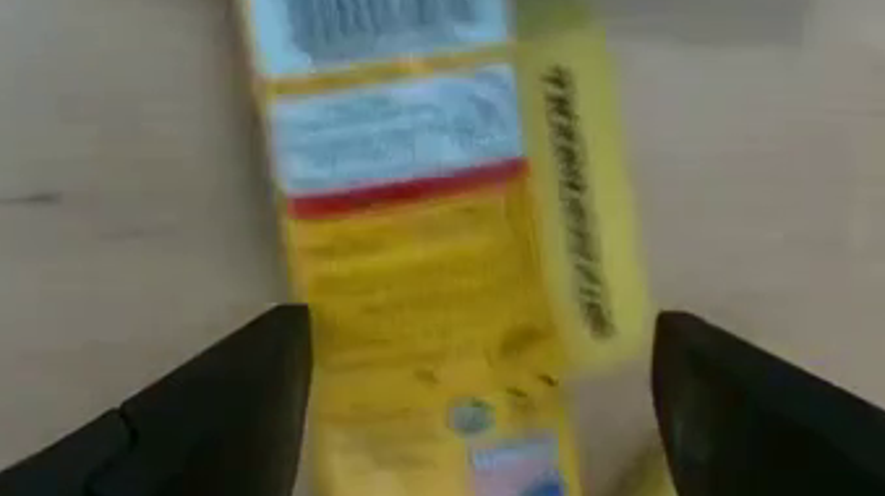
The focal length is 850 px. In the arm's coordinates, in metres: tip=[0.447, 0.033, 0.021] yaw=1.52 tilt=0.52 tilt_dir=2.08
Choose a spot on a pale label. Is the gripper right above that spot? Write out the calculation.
Pale label: pixel (398, 129)
Spot straight below the gripper: (452, 332)
Gap right in the image ≈ -0.007 m
Gap up in the image ≈ 0.028 m
Image right, in the arm's axes = (cos(yaw), sin(yaw)) = (cos(1.52), sin(1.52)) = (0.051, 0.999)
Image up, in the arm's axes = (-sin(yaw), cos(yaw)) = (-0.999, 0.051)
Move = gap right × image right + gap up × image up = -0.007 × (0.051, 0.999) + 0.028 × (-0.999, 0.051) = (-0.028, -0.006) m
Goal = tip + move = (0.447, 0.033) + (-0.028, -0.006) = (0.419, 0.027) m
Distance to move = √((-0.028)² + (-0.006)²) = 0.029 m
Lined up (within 0.02 m)? 0.029 ≥ 0.02, so no
